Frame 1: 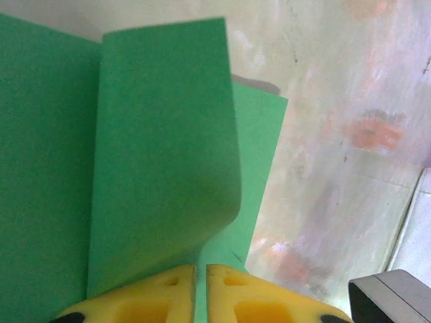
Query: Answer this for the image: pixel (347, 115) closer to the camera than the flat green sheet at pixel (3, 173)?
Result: No
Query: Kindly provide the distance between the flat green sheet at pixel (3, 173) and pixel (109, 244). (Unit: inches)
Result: About 1.0 inches, straight-line.
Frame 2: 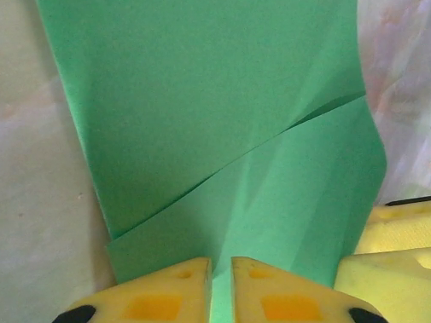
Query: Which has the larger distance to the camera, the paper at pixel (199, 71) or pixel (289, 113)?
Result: The more distant is pixel (289, 113).
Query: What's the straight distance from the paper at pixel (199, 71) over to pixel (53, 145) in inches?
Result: 1.4 inches or so.
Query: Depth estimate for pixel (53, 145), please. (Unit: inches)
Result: 2.3 inches, roughly.
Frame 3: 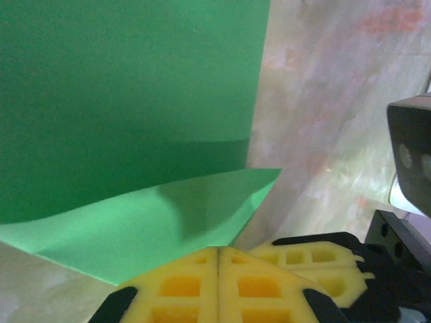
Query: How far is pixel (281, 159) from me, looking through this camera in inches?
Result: The depth is 5.4 inches.
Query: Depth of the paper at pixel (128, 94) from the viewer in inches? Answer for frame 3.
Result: Looks like 2.9 inches.
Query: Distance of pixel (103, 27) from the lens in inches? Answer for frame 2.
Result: 2.3 inches, roughly.
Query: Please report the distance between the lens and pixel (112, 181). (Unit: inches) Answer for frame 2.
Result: About 2.7 inches from the camera.
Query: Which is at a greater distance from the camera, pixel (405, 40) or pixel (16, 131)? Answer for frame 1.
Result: Pixel (405, 40), by depth.
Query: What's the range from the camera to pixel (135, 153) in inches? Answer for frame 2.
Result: Pixel (135, 153) sits about 2.7 inches away.
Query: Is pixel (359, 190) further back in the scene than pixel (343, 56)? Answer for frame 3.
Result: Yes
